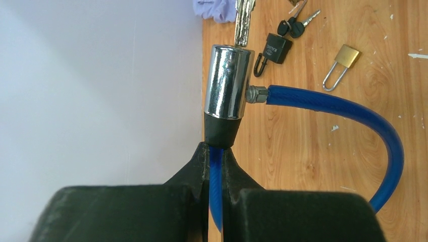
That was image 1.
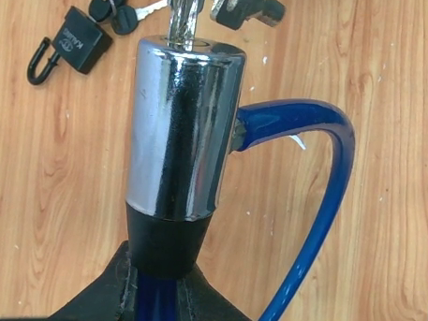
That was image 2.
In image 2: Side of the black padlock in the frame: left.
